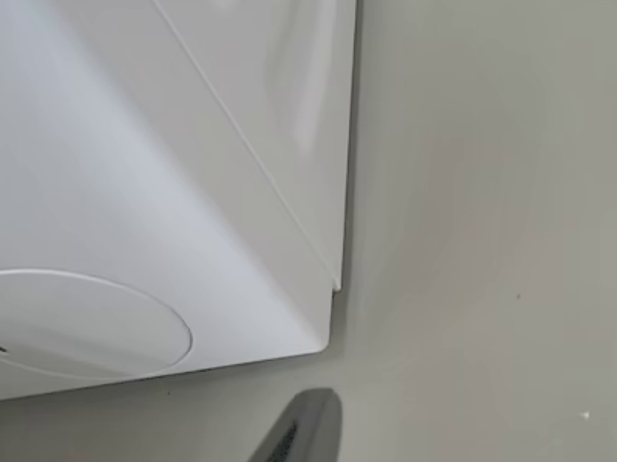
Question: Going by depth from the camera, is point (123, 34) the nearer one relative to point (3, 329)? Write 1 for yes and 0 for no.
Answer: 1

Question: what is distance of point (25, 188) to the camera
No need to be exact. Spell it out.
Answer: Twenty-nine centimetres

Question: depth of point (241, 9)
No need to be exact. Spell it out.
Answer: Thirty-four centimetres

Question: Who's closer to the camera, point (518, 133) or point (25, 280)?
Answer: Point (25, 280)

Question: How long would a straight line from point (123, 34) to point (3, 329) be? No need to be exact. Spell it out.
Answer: Eighteen centimetres

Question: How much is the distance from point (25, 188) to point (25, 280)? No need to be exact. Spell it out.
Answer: Six centimetres

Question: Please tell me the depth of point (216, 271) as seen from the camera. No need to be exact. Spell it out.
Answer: Thirty-two centimetres

